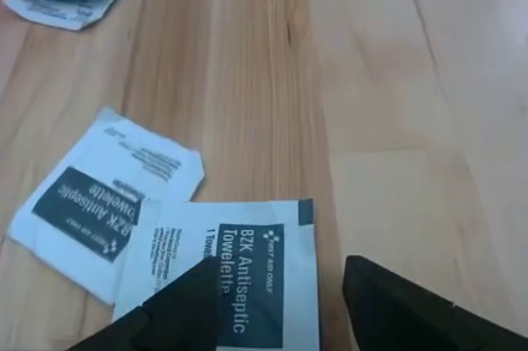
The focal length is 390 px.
If you convert top-origin pixel y to y-up coordinates using y' = height - y, which has the smaller y', the white packet at pixel [124, 165] or the wipe packet at pixel [71, 14]?
the white packet
If objects in the photo were listed from top to bottom, which of the white packet at pixel [124, 165] or the wipe packet at pixel [71, 14] would come later?
the white packet
